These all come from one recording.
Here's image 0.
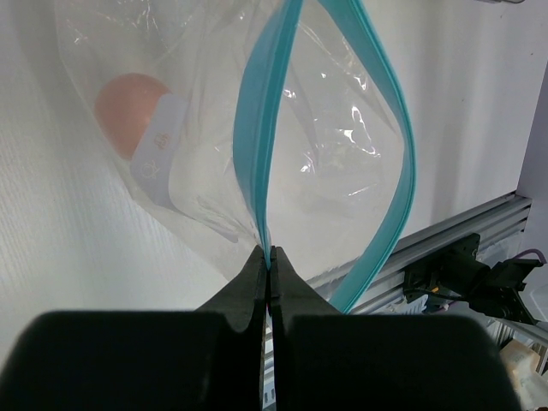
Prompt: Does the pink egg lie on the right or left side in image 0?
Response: left

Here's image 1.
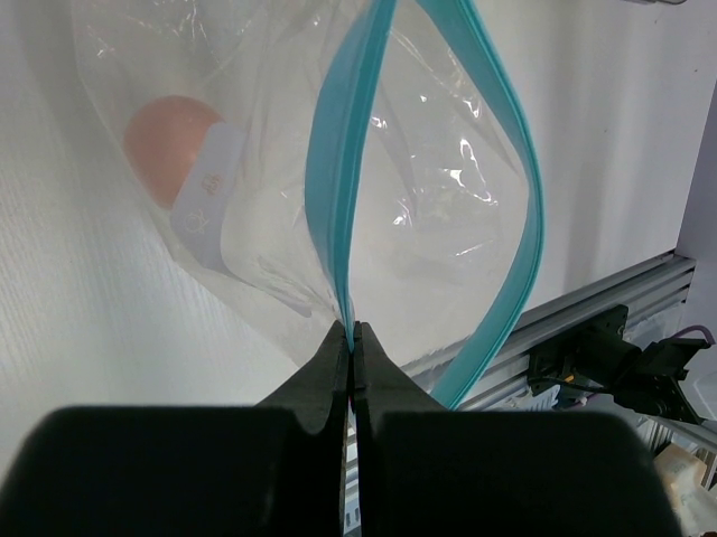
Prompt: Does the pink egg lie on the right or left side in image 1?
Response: left

